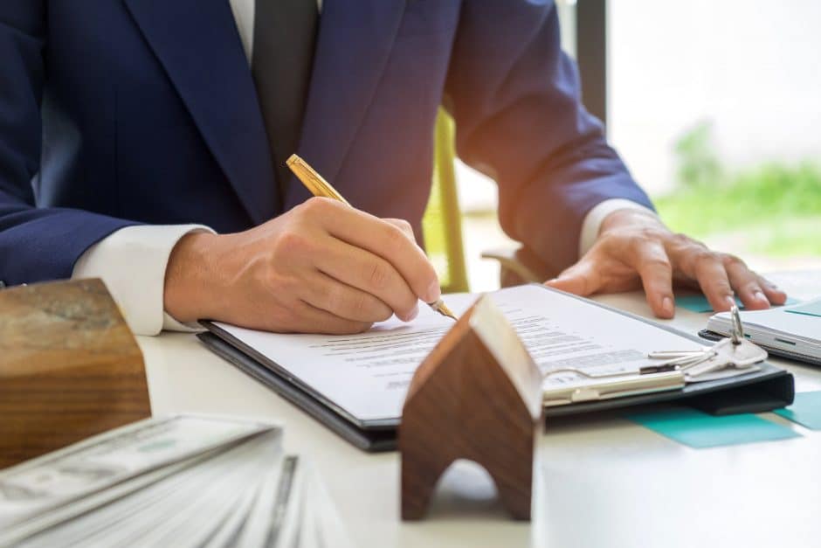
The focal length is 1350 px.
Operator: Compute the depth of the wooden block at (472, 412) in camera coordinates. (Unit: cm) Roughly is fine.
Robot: Maybe 52 cm.
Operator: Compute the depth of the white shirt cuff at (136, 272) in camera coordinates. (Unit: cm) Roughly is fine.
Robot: Maybe 80 cm.
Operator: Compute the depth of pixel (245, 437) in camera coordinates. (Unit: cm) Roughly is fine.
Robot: Maybe 56 cm.
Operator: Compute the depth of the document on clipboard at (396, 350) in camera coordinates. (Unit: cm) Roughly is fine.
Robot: Maybe 71 cm.
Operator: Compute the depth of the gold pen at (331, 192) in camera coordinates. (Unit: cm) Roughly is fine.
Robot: Maybe 79 cm.
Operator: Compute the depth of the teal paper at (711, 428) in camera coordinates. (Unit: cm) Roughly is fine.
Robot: Maybe 63 cm.
